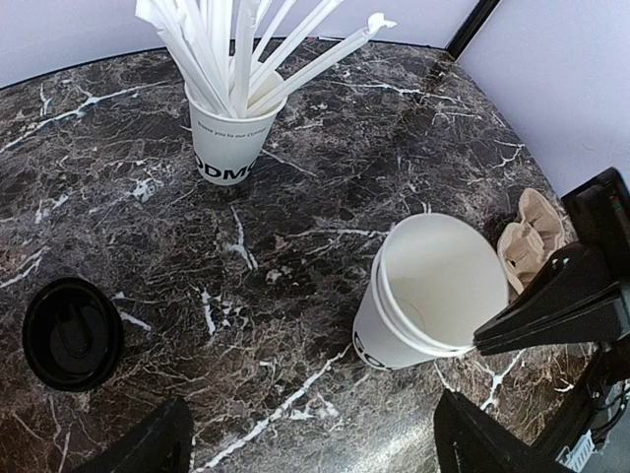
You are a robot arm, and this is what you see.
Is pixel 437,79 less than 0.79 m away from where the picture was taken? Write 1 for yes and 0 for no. 1
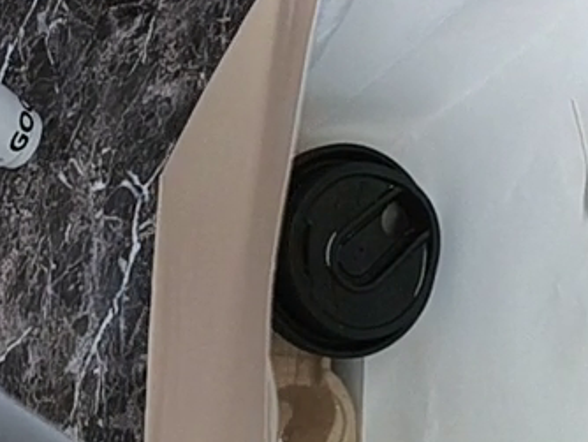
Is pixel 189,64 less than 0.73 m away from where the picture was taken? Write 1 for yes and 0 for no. 1
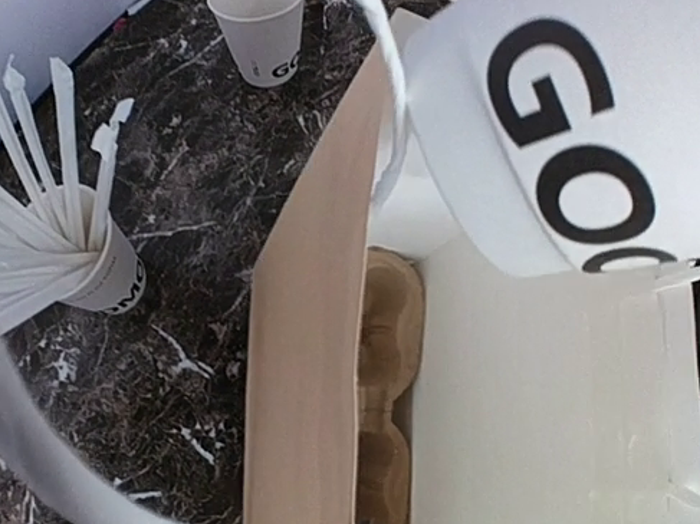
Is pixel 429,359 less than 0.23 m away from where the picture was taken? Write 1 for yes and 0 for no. 0
